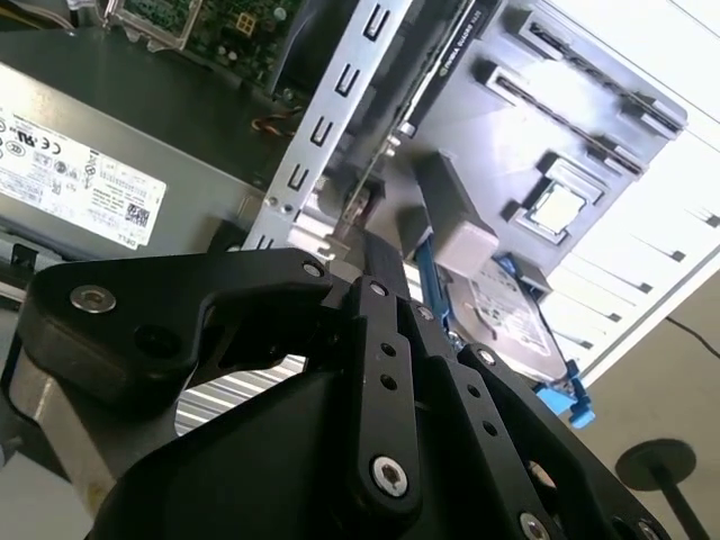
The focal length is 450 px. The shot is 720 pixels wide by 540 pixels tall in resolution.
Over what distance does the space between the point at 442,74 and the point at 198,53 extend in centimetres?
17.1

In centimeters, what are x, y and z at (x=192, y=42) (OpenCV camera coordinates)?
(-11.2, -15.3, 29.8)

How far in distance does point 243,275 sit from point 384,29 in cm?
11.1

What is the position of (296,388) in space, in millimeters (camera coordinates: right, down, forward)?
(-11, 22, 81)

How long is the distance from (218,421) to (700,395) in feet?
6.699

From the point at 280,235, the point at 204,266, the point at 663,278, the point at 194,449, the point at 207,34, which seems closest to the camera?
the point at 194,449

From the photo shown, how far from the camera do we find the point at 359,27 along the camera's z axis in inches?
6.26

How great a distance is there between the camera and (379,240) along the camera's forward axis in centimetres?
15.8

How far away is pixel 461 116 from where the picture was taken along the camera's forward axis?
33.3 centimetres

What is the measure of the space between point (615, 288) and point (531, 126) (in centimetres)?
19.2

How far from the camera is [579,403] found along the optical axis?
281 millimetres

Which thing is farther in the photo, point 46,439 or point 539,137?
point 539,137

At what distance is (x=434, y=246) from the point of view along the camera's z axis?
249 millimetres

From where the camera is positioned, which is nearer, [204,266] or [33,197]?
[204,266]

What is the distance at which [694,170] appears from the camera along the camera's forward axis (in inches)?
14.24

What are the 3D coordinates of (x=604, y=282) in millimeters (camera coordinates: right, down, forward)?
(233, 13, 419)

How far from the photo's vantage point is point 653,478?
6.051 feet

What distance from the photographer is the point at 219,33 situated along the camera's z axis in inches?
11.68

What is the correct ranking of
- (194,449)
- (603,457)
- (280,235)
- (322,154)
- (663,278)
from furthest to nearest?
(603,457) → (663,278) → (280,235) → (322,154) → (194,449)

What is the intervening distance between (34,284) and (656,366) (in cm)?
184.9

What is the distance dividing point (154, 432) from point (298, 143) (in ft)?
0.448

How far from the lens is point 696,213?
0.381 m

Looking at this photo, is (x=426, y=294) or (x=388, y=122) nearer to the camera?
(x=426, y=294)
